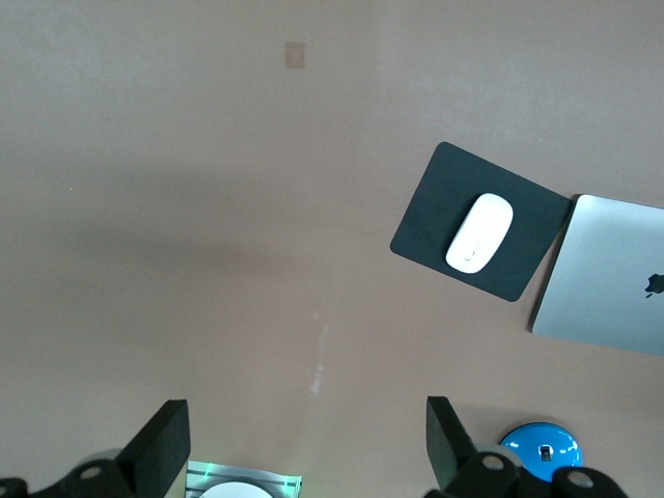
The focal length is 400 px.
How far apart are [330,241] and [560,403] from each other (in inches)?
18.00

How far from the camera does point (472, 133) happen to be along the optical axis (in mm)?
518

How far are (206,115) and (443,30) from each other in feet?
1.020

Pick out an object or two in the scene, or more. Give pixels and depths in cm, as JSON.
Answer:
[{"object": "mouse", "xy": [478, 231], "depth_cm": 52.8}]

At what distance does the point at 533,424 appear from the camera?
0.645 meters

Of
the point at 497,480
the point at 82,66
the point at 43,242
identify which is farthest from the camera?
the point at 43,242

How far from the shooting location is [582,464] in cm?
67.0

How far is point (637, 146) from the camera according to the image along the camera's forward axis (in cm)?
52.3

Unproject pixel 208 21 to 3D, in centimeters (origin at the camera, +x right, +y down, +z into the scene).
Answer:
(-15.3, -28.0, 48.0)

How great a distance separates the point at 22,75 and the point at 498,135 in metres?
0.606

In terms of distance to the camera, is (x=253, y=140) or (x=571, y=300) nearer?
(x=253, y=140)

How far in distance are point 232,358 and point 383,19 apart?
1.678 feet

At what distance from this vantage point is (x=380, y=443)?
2.182 ft

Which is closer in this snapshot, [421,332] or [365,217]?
[365,217]

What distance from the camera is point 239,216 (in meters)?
0.551

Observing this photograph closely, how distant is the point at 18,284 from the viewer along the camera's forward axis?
58.1cm

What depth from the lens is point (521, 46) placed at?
0.488m

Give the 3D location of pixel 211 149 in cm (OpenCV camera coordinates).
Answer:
(-16.2, -13.5, 52.4)
